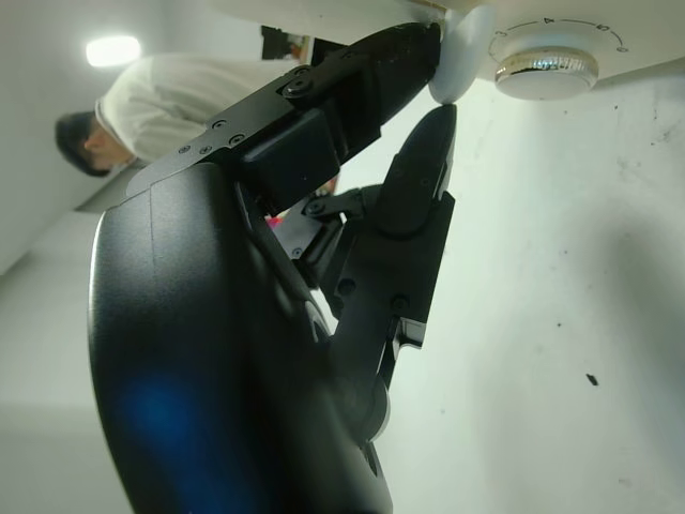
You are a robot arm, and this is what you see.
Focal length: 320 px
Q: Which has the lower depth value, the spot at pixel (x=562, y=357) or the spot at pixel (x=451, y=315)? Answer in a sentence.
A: Between the spot at pixel (x=562, y=357) and the spot at pixel (x=451, y=315), the one more in the foreground is the spot at pixel (x=562, y=357).
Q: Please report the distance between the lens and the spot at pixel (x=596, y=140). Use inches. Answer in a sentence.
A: The distance between the camera and the spot at pixel (x=596, y=140) comes out to 2.6 inches.
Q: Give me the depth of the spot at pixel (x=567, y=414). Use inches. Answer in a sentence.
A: The depth of the spot at pixel (x=567, y=414) is 2.7 inches.
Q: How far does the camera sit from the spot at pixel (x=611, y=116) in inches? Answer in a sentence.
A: The range from the camera to the spot at pixel (x=611, y=116) is 2.5 inches.
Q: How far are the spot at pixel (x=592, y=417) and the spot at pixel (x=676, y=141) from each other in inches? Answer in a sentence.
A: The direct distance between the spot at pixel (x=592, y=417) and the spot at pixel (x=676, y=141) works out to 2.1 inches.
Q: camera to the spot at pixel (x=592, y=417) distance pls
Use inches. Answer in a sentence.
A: From where the picture was taken, the spot at pixel (x=592, y=417) is about 2.5 inches away.
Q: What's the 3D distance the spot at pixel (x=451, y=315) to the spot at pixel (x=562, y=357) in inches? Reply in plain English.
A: Straight-line distance, the spot at pixel (x=451, y=315) to the spot at pixel (x=562, y=357): 1.8 inches.
